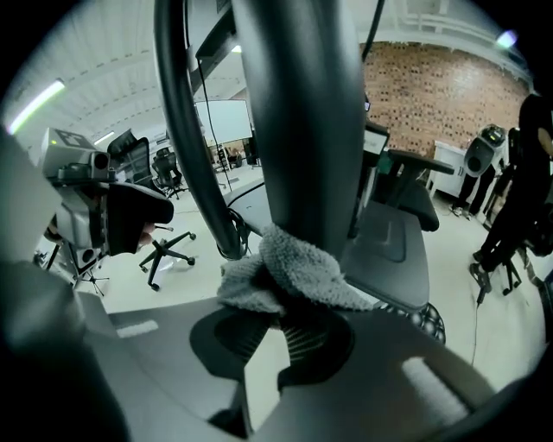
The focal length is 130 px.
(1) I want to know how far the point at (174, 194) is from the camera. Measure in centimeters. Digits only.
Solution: 276.6
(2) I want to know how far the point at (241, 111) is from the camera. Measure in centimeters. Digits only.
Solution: 235.2
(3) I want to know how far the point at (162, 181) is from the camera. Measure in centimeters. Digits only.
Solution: 229.3
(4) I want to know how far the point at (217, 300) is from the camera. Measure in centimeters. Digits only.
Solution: 6.9
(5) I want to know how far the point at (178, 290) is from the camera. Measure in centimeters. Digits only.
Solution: 78.8
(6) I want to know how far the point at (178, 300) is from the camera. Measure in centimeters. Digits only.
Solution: 72.1
